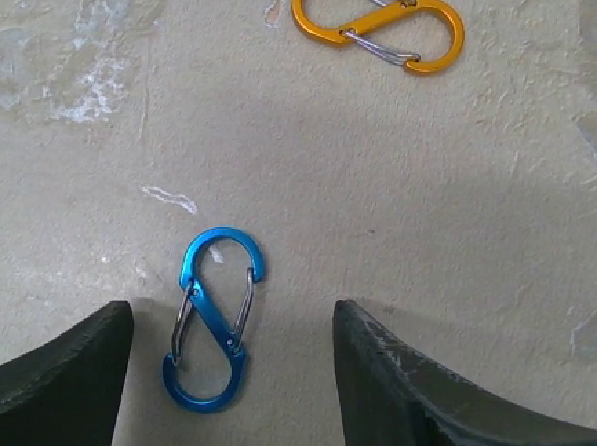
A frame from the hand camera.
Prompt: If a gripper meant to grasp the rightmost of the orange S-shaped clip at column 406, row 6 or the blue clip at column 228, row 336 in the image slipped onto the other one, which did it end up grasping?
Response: the blue clip

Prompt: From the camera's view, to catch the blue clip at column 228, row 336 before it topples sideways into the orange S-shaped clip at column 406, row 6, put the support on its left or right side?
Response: right

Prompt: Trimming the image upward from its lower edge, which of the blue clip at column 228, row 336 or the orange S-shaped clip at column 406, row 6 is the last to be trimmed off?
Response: the orange S-shaped clip

